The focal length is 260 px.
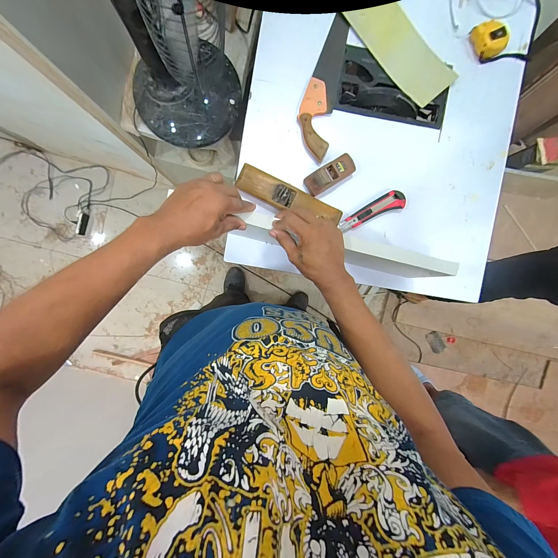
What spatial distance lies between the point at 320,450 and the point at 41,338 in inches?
11.30

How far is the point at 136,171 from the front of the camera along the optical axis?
130.2 cm

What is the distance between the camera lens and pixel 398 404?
339mm

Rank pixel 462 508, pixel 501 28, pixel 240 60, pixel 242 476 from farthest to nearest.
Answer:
pixel 240 60 > pixel 501 28 > pixel 462 508 > pixel 242 476

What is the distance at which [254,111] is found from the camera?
0.569 metres

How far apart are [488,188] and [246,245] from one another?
570 mm

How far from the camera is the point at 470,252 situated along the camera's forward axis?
626mm

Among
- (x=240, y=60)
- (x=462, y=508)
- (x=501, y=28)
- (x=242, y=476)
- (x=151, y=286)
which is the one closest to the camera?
(x=242, y=476)

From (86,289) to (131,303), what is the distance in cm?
125.7

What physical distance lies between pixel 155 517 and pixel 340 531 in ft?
0.344

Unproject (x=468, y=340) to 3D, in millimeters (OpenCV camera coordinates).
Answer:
(1078, 348, 1467)

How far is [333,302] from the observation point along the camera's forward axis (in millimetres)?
391

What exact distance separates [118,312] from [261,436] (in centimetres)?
148.4

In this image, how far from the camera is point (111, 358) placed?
1.401 meters

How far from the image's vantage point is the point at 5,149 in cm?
130.5

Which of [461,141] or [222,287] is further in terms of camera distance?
[222,287]

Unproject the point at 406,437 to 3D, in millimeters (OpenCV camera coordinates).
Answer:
(116, 144, 234)

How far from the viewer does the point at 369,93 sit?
1.794ft

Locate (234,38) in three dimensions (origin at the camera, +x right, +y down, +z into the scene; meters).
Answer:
(-0.125, -0.675, 0.725)

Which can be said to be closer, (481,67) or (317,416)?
(317,416)

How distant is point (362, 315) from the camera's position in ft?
1.259

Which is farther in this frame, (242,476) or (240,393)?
(240,393)

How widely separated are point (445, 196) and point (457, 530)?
628 mm
